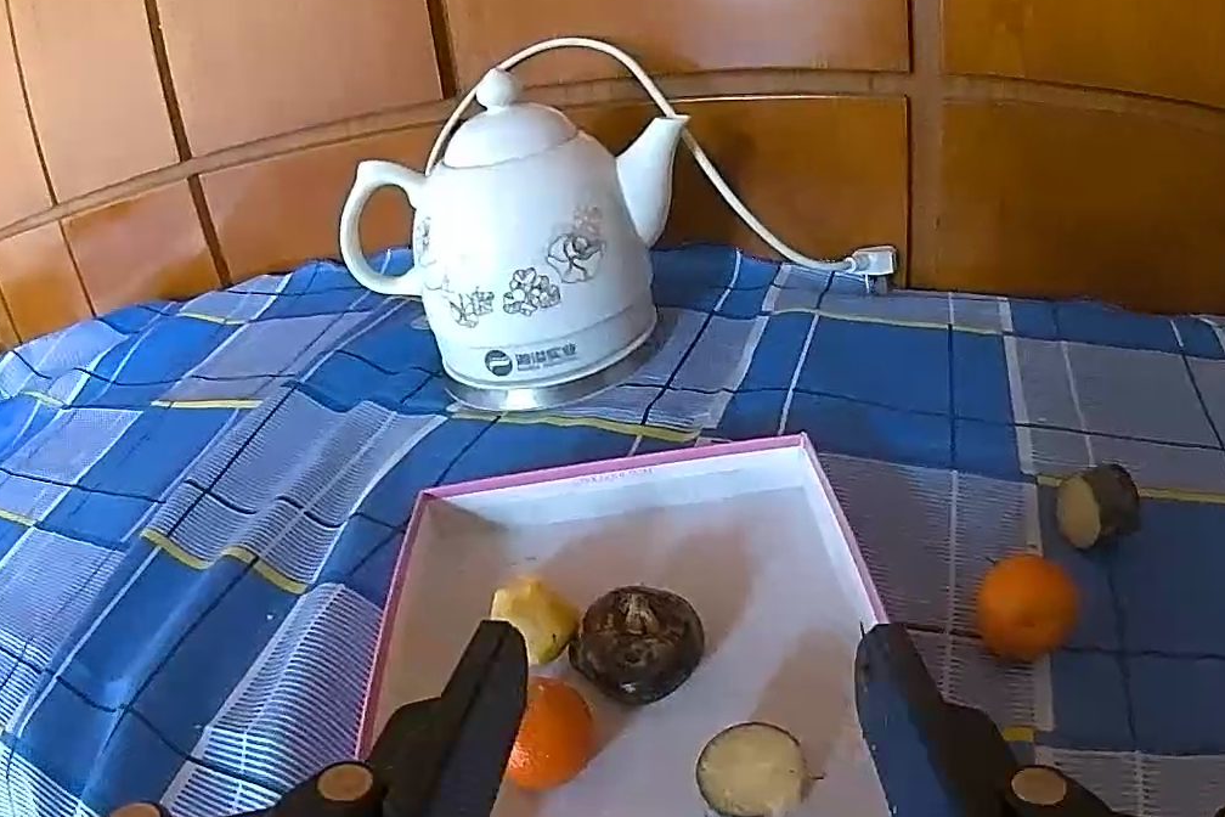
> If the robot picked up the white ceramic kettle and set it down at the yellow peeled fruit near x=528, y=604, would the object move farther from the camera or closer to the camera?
Closer.
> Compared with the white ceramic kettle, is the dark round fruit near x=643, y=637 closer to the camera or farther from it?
Closer.
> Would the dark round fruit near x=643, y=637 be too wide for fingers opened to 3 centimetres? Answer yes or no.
Yes.
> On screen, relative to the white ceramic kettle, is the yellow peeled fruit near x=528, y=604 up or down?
Down.
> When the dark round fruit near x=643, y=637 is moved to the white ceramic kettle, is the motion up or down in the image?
Up.
